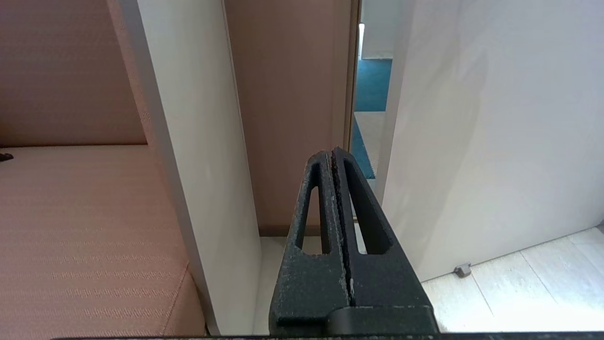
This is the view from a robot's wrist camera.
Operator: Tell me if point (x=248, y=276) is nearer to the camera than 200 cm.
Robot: yes
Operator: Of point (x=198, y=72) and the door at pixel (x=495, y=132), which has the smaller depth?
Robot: point (x=198, y=72)
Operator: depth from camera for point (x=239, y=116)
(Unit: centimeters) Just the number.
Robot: 75.5
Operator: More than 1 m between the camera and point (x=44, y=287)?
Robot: no
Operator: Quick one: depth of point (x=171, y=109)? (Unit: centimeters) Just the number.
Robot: 38.2
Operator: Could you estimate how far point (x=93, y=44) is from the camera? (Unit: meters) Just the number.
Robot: 0.659
